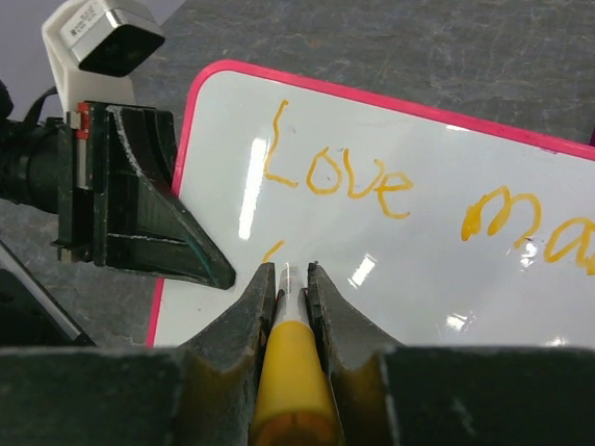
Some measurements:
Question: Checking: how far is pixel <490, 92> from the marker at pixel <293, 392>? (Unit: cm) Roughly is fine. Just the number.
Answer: 45

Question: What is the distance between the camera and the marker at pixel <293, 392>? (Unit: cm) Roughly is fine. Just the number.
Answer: 7

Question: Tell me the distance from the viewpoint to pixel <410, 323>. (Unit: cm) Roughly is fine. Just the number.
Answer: 22

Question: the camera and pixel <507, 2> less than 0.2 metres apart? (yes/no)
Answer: No

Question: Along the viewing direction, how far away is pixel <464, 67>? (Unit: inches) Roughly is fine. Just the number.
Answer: 18

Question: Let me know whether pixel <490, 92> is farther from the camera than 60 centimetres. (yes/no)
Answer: No

